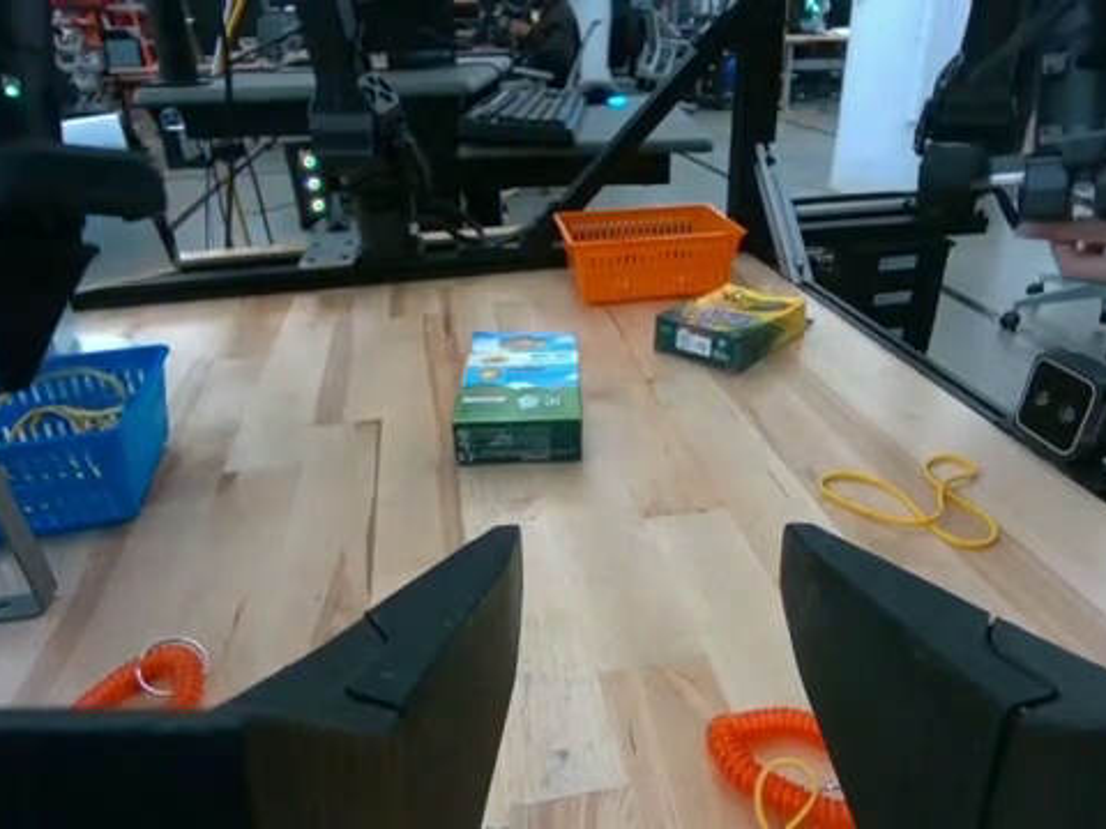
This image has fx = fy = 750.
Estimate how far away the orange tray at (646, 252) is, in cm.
66.5
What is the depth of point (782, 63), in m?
0.727
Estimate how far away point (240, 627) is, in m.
0.313
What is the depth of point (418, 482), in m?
0.410
